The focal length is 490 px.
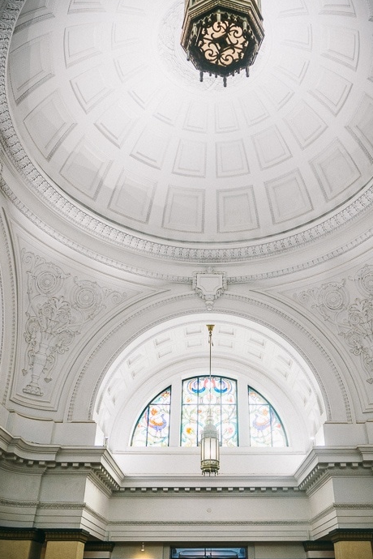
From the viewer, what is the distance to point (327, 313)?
12.6 meters

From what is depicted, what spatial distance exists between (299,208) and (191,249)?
3.08 metres

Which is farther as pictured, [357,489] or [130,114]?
[130,114]

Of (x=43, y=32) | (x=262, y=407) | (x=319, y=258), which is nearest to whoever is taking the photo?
(x=43, y=32)

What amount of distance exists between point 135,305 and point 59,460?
435cm

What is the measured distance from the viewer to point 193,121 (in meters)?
12.9

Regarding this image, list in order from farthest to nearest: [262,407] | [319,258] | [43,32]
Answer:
[262,407], [319,258], [43,32]

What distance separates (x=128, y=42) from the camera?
37.8 ft

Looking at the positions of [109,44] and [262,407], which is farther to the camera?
[262,407]

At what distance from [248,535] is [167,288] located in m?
6.84

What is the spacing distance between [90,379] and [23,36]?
784 cm

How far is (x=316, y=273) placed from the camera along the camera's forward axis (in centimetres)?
1271

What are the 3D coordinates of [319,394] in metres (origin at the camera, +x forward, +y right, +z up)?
(12.24, 3.40, -2.92)

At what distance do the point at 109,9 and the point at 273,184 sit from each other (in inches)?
225

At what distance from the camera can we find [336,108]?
11.9 m

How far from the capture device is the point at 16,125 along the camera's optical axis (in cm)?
1067

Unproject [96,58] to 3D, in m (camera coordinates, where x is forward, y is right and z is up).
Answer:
(11.56, -2.07, 5.12)

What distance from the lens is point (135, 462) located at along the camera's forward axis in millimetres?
13915

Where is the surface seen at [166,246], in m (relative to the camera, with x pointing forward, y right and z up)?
(13.17, -0.53, 0.88)

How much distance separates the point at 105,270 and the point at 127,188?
227cm

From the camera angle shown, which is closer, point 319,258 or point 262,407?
point 319,258

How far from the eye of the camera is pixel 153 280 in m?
13.3

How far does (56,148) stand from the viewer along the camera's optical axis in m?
12.0
